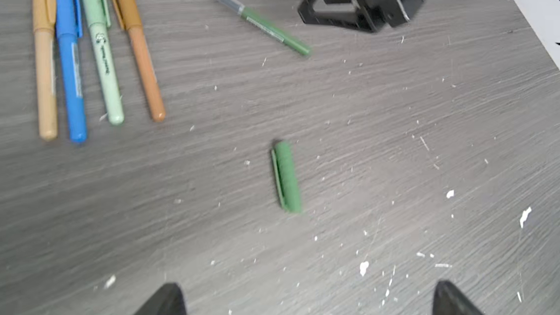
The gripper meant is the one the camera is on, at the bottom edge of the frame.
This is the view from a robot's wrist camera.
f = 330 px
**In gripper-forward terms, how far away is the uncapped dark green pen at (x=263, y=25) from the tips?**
The uncapped dark green pen at (x=263, y=25): 286 mm.

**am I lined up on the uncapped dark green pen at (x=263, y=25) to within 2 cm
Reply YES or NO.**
NO

